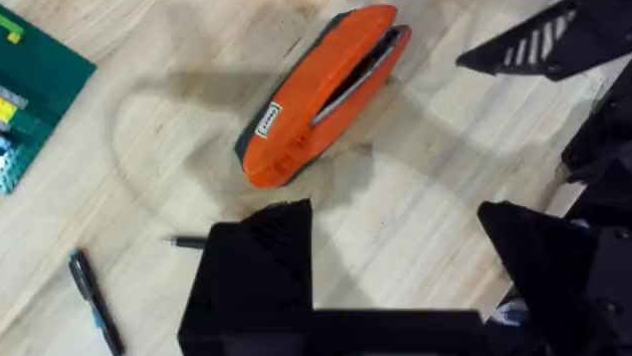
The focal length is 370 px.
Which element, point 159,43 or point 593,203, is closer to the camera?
point 159,43

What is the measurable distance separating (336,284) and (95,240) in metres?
0.284

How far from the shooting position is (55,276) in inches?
15.45

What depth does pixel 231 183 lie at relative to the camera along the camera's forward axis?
1.390ft

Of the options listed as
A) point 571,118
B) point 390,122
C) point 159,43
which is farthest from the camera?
point 571,118

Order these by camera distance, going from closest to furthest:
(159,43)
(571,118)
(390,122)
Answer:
(159,43) < (390,122) < (571,118)

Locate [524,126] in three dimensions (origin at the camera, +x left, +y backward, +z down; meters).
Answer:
(-0.287, -0.506, -0.071)

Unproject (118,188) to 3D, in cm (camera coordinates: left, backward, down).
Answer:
(21.6, -39.7, 1.2)

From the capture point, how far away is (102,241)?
39.9cm

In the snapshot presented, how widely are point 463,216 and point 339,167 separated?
0.626 feet

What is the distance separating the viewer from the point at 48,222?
385mm

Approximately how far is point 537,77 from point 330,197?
0.328 m

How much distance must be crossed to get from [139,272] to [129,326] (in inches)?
2.56

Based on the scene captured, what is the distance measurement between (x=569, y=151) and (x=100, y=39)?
605mm

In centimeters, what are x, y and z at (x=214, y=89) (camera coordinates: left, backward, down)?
(11.3, -40.8, -9.9)

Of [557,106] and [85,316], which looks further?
[557,106]

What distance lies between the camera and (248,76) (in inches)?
16.33

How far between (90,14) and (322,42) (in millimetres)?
237

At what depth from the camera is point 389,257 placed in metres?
0.481

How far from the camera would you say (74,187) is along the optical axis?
1.269 ft

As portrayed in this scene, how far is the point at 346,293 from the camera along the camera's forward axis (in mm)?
473

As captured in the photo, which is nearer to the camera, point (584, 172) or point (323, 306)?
point (323, 306)

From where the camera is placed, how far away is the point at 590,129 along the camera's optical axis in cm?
51.9
